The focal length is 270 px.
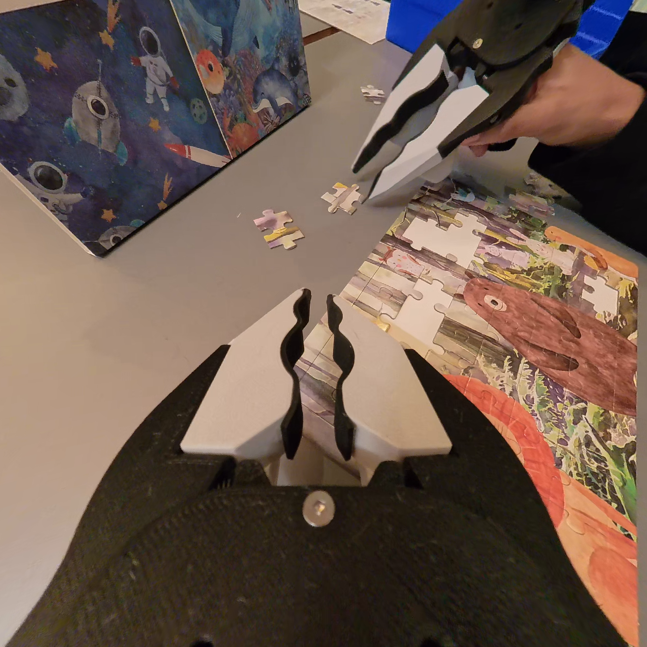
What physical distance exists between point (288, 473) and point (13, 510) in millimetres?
127

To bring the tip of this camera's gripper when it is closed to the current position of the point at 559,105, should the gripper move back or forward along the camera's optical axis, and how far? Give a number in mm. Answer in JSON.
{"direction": "forward", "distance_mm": 41}

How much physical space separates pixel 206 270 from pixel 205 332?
0.05 m

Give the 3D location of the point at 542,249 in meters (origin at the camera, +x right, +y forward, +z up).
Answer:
(0.207, 0.257, 0.070)

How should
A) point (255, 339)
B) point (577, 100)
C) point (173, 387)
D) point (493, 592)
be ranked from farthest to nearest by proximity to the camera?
point (577, 100)
point (173, 387)
point (255, 339)
point (493, 592)

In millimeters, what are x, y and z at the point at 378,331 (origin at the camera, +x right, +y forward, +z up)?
(21, 104, -3)

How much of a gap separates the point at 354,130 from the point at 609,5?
18.35 inches

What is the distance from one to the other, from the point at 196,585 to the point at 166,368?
14.6 cm

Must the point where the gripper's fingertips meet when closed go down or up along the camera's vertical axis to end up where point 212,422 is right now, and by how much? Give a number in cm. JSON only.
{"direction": "down", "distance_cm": 4.0}

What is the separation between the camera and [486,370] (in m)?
0.19

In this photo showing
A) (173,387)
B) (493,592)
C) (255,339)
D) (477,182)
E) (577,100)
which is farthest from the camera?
(477,182)

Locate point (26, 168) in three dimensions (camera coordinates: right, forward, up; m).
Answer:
(-0.165, 0.150, 0.086)

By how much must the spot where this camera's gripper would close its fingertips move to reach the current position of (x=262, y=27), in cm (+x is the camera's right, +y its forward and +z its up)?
(-5.6, 9.3, 25.3)

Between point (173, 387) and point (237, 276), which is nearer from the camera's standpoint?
point (173, 387)

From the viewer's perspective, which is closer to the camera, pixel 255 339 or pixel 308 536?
pixel 308 536

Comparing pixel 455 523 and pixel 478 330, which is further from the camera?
pixel 478 330

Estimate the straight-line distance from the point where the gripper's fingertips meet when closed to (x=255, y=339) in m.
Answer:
0.06

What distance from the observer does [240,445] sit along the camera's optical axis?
6.4 centimetres

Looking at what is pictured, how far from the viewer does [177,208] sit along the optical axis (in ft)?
0.75

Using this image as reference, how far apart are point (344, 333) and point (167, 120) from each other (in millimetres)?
224

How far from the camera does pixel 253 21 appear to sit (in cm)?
23.7

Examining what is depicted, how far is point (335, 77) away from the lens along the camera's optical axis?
0.38 m

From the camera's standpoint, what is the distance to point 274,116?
290 mm

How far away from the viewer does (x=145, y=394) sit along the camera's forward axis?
0.16m

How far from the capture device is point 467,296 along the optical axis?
0.719ft

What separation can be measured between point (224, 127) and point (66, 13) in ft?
0.36

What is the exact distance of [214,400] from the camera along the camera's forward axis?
7.6 cm
